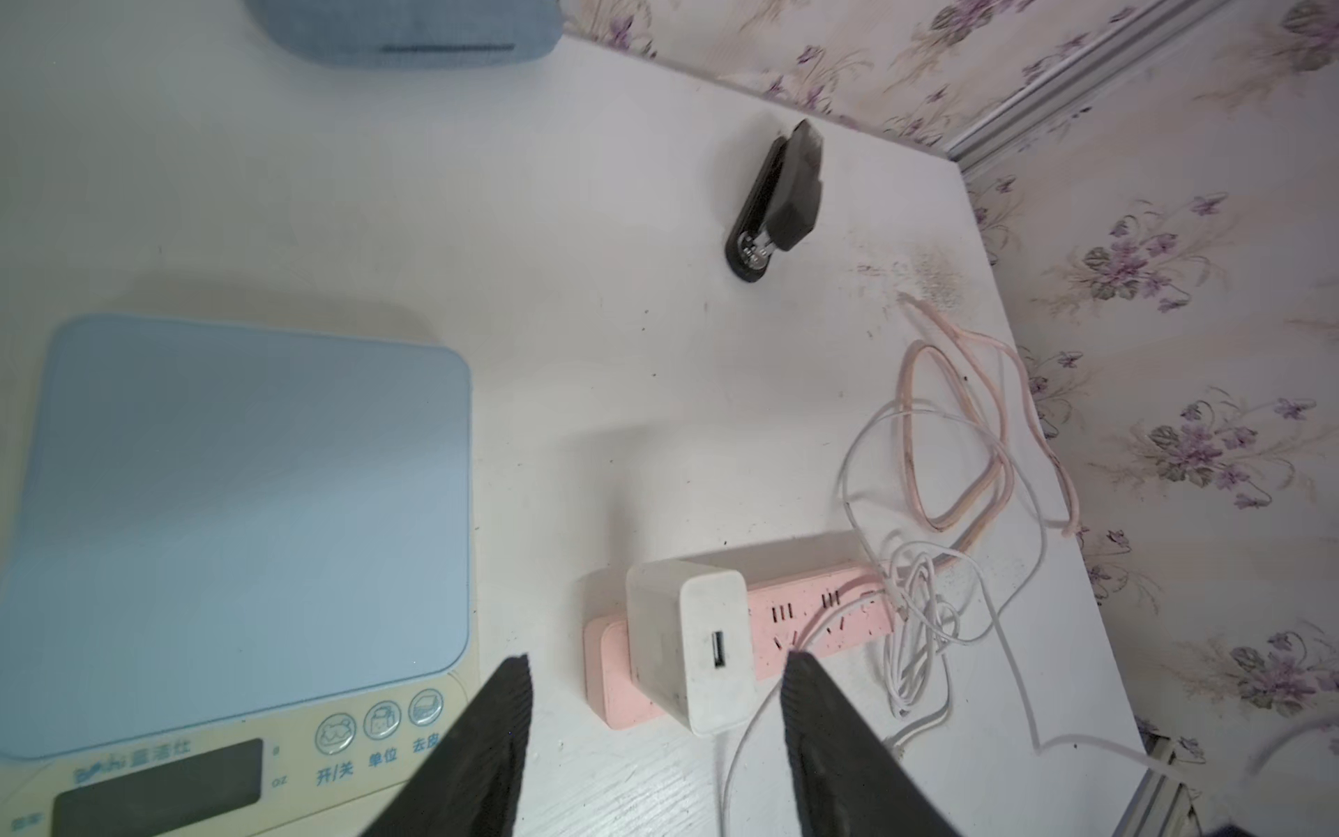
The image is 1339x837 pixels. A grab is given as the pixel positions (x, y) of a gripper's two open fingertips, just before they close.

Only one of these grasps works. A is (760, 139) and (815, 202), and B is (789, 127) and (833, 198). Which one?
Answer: A

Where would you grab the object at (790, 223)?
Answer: [[759, 139], [814, 236]]

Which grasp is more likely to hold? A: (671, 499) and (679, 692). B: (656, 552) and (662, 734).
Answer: B

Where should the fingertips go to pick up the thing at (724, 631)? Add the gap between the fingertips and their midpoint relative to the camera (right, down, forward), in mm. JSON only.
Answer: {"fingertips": [[683, 533], [690, 743]], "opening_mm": 82, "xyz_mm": [11, 93, 211]}

